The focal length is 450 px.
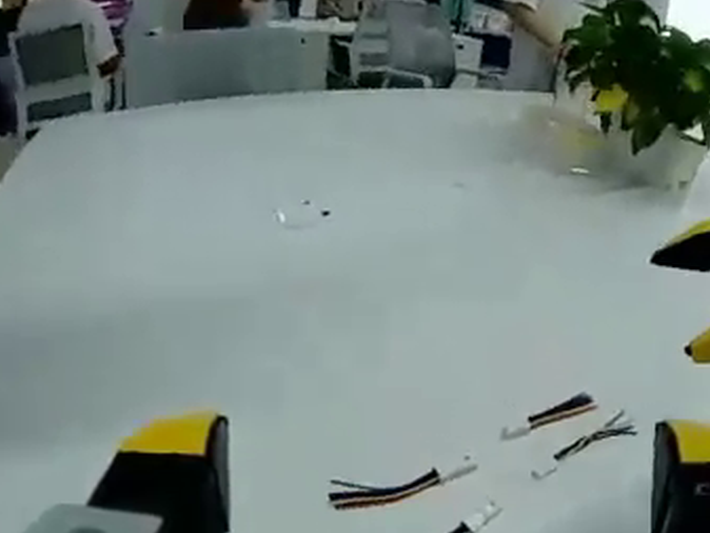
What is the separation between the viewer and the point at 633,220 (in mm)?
541

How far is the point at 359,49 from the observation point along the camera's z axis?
264.5cm

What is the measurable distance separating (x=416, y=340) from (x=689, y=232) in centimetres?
22.2

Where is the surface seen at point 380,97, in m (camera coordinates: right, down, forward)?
(0.051, -0.400, 1.006)

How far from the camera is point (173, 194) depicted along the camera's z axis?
1.785 feet

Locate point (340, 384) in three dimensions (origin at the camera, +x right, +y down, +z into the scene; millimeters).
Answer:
(-13, 85, 314)

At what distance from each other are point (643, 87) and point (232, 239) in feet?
2.11

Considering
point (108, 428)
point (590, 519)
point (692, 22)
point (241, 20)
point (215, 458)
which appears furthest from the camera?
point (692, 22)

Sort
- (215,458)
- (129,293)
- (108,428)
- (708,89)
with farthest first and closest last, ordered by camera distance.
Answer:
(708,89) → (129,293) → (108,428) → (215,458)

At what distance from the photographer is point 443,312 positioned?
38.2 centimetres

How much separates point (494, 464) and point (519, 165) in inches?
22.10

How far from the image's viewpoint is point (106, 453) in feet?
0.80

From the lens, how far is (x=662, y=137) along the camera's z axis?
58.2 centimetres

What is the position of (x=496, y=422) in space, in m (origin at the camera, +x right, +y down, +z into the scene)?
(0.093, 0.110, 0.283)

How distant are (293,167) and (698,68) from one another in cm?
65.5

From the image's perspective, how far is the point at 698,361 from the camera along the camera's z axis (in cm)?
13.3

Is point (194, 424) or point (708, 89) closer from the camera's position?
point (194, 424)

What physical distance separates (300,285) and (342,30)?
2.94 meters

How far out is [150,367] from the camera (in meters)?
0.31

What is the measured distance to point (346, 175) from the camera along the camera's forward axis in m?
0.61

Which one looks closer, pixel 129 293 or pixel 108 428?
pixel 108 428

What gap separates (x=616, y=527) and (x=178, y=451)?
0.25 meters

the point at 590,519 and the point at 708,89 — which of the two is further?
the point at 708,89
